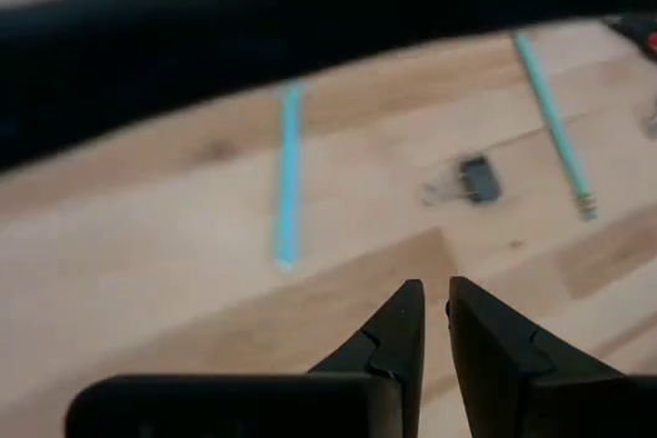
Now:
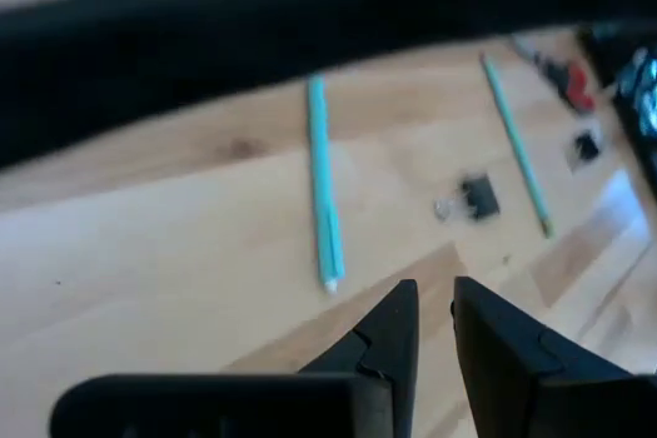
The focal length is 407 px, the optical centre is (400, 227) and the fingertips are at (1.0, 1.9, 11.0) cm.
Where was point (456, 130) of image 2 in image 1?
[461, 111]
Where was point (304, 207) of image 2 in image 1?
[267, 199]
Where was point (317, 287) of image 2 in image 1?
[269, 269]
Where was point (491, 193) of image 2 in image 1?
[491, 176]
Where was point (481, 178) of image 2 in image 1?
[476, 161]
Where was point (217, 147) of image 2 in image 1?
[195, 150]
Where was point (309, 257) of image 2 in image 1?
[266, 243]
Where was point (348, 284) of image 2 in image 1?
[306, 266]
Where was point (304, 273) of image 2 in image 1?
[258, 257]
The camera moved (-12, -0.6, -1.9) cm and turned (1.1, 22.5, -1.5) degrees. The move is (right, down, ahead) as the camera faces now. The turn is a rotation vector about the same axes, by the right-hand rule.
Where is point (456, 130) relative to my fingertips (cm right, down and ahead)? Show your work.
In image 1: (461, 111)
Lens distortion: small
Corrected for the turn = (461, 111) rotated by (-1.1, -22.5, 1.5) degrees = (302, 117)
Disparity in x = 302 - 456 = -154 px
Pixels from centre = 302 - 400 = -98 px
Depth = (focal length · move right - pixels from centre · move ahead) / disparity = (407 · (-12) - (-98) · (-1.9)) / (-154) = (-4884 - 186.2) / (-154) = -5070.2 / (-154) = 32.9 cm
Right of the camera = (x - centre x) · depth / focal length = (456 - 400) · 32.9 / 407 = 4.5 cm
Down from the camera = (y - centre y) · depth / focal length = (130 - 227) · 32.9 / 407 = -7.8 cm
Offset = (right, down, depth) - fingertips = (4.5, -7.8, 32.9) - (1.0, 1.9, 11.0) = (3.5, -9.7, 21.9) cm
If I closed now, would that point be between the fingertips? no
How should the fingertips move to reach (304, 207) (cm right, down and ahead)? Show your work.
In image 1: (267, 199)
Lens distortion: small
Corrected for the turn = (267, 199) rotated by (-1.1, -22.5, 1.5) degrees = (53, 194)
Disparity in x = 53 - 304 = -251 px
Pixels from centre = 53 - 400 = -347 px
Depth = (focal length · move right - pixels from centre · move ahead) / disparity = (407 · (-12) - (-347) · (-1.9)) / (-251) = (-4884 - 659.3) / (-251) = -5543.3 / (-251) = 22.1 cm
Right of the camera = (x - centre x) · depth / focal length = (304 - 400) · 22.1 / 407 = -5.2 cm
Down from the camera = (y - centre y) · depth / focal length = (207 - 227) · 22.1 / 407 = -1.1 cm
Offset = (right, down, depth) - fingertips = (-5.2, -1.1, 22.1) - (1.0, 1.9, 11.0) = (-6.2, -3.0, 11.1) cm
If I closed now, would that point be between the fingertips? no
